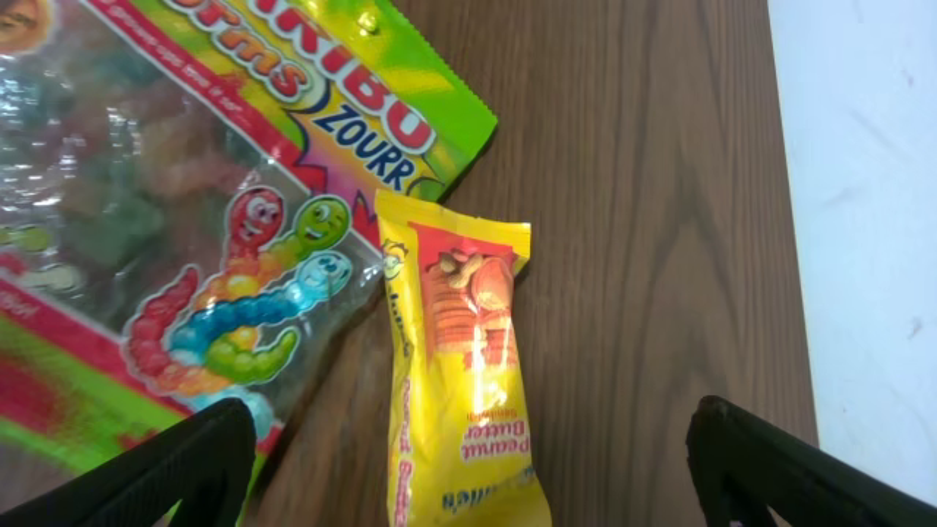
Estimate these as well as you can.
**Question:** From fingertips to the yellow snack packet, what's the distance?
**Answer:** Looks like 2.3 in.

